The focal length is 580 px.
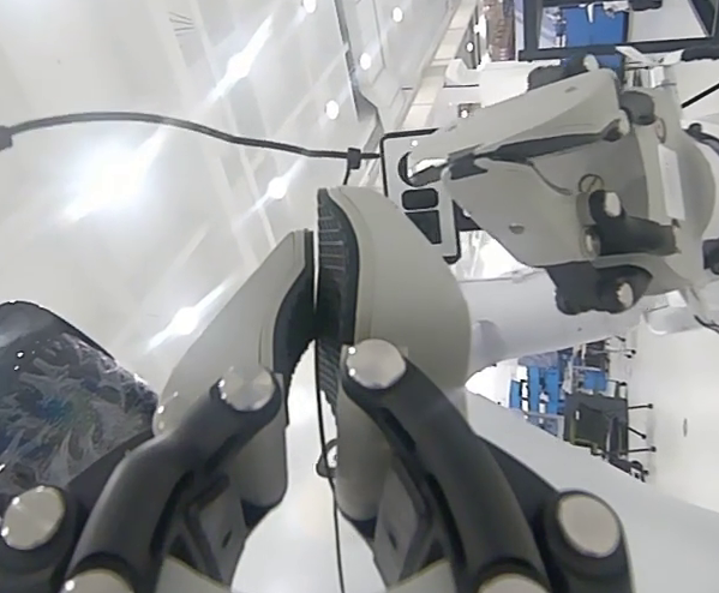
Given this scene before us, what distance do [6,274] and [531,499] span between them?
404.0cm

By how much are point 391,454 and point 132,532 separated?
0.037 metres

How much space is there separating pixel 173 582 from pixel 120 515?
0.033 ft

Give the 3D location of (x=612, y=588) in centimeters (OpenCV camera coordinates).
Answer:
(2.8, 3.2, 7.0)

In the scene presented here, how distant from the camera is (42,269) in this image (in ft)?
11.836

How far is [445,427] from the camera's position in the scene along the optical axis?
3.24 inches

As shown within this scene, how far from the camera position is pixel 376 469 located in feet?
0.297

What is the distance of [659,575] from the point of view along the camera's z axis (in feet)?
1.320

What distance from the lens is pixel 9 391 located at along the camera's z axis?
1.404 feet

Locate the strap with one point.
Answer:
(115, 117)

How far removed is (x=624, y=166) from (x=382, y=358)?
19.9cm

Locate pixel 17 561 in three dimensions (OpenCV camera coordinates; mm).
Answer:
(-40, 32, 67)

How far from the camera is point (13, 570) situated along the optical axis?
0.217 ft

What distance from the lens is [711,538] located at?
1.424 ft

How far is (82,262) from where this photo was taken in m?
3.818
